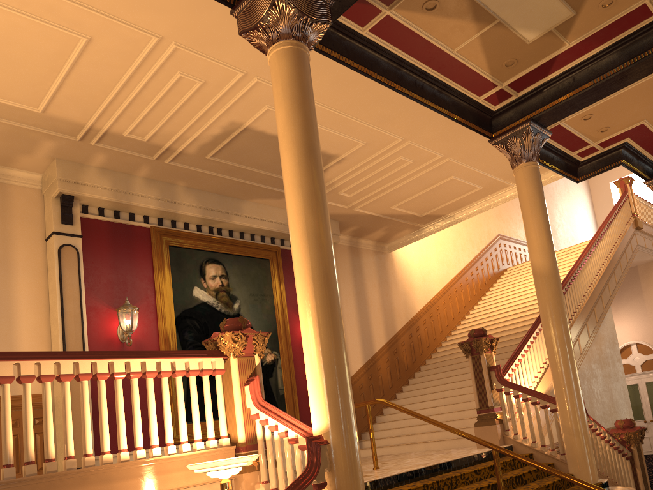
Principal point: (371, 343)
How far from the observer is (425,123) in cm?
812

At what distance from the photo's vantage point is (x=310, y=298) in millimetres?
4378

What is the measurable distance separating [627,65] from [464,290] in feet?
29.3

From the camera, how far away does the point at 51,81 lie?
610cm

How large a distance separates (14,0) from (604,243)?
12020 millimetres

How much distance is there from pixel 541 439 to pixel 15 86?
25.4 feet

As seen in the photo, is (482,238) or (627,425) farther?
(482,238)

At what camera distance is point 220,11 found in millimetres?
5468

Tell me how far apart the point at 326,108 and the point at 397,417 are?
250 inches

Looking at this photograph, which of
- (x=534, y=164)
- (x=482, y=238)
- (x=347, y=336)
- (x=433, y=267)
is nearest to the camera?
(x=534, y=164)

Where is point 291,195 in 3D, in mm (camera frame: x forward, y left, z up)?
(4537, 659, 1213)

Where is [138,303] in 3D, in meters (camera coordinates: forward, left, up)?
(8.41, 3.53, 0.61)

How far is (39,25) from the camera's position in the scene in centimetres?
531

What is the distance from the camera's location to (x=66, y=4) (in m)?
5.11

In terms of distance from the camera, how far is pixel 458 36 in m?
6.18

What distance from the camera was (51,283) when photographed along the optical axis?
768cm

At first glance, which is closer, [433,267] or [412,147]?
[412,147]

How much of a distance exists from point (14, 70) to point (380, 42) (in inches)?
153

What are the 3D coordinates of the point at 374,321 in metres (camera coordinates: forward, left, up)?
(12.52, -0.08, 0.51)

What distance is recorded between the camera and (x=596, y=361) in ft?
37.8

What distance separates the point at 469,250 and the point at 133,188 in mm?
10115

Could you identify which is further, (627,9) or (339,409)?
(627,9)

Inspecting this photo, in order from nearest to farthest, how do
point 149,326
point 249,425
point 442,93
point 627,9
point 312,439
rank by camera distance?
point 312,439, point 249,425, point 627,9, point 442,93, point 149,326
